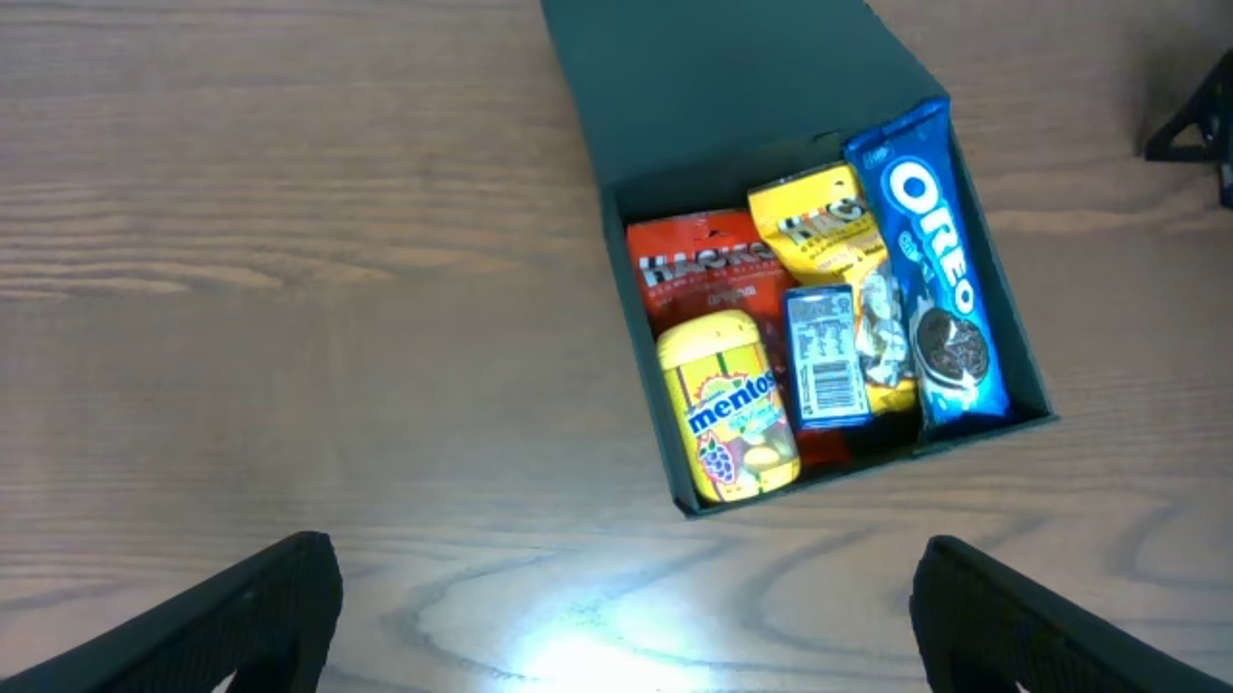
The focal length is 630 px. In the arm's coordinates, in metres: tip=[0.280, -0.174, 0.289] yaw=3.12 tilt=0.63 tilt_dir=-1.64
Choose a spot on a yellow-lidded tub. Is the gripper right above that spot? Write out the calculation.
Yellow-lidded tub: at (738, 441)
Where the gripper would land: (601, 482)
Offset right in the image ≈ 0.066 m
Offset up in the image ≈ 0.023 m
Image right, in the arm's axes = (cos(yaw), sin(yaw)) = (cos(3.12), sin(3.12)) = (-1.000, 0.022)
Image up, in the arm's axes = (-sin(yaw), cos(yaw)) = (-0.022, -1.000)
Move = offset right * image right + offset up * image up = 0.066 * (-1.000, 0.022) + 0.023 * (-0.022, -1.000) = (-0.067, -0.022) m
New position = tip + move = (0.280, -0.174) + (-0.067, -0.022) = (0.213, -0.196) m
Distance to move = sqrt((-0.067)^2 + (-0.022)^2) = 0.071 m
Lined up (within 0.02 m)? 0.071 >= 0.02, so no
